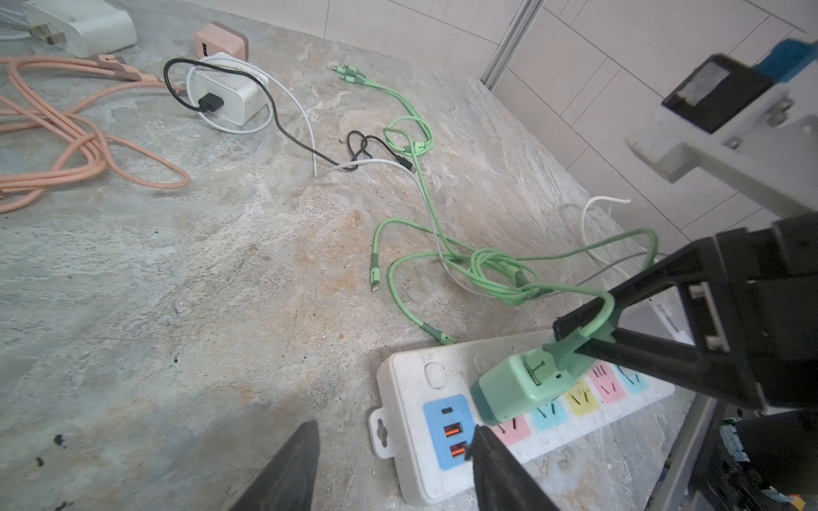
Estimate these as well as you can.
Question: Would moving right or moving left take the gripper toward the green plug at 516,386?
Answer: right

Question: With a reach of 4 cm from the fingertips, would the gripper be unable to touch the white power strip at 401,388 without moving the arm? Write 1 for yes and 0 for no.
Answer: 1

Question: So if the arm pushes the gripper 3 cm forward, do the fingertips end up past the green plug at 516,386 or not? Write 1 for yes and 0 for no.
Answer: 0

